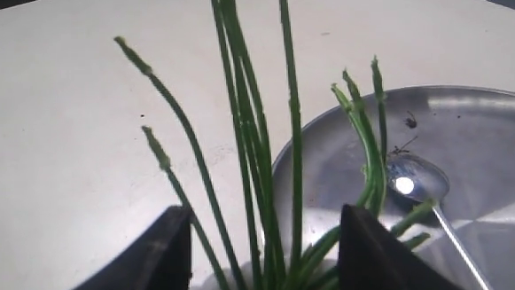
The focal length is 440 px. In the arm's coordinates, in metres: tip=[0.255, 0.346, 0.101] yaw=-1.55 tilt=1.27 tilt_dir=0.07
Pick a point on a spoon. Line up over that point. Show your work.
Spoon: at (417, 179)
Going straight down, the gripper lands: below the image
Offset right in the image ≈ 0.087 m
Offset up in the image ≈ 0.135 m
Image right, in the arm's axes = (cos(yaw), sin(yaw)) = (cos(-1.55), sin(-1.55)) = (0.021, -1.000)
Image up, in the arm's axes = (-sin(yaw), cos(yaw)) = (1.000, 0.021)
Move = offset right × image right + offset up × image up = 0.087 × (0.021, -1.000) + 0.135 × (1.000, 0.021) = (0.137, -0.084) m
Target = tip + move = (0.255, 0.346) + (0.137, -0.084) = (0.392, 0.262) m
Distance to move = √(0.137² + (-0.084)²) = 0.161 m
Lined up before the move (within 0.02 m)? 0.161 ≥ 0.02, so no
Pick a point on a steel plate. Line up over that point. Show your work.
Steel plate: at (500, 125)
Going straight down, the gripper lands: below the image
Offset right in the image ≈ 0.161 m
Offset up in the image ≈ 0.185 m
Image right, in the arm's axes = (cos(yaw), sin(yaw)) = (cos(-1.55), sin(-1.55)) = (0.021, -1.000)
Image up, in the arm's axes = (-sin(yaw), cos(yaw)) = (1.000, 0.021)
Move = offset right × image right + offset up × image up = 0.161 × (0.021, -1.000) + 0.185 × (1.000, 0.021) = (0.188, -0.157) m
Target = tip + move = (0.255, 0.346) + (0.188, -0.157) = (0.443, 0.189) m
Distance to move = √(0.188² + (-0.157)²) = 0.245 m
Lined up before the move (within 0.02 m)? 0.245 ≥ 0.02, so no
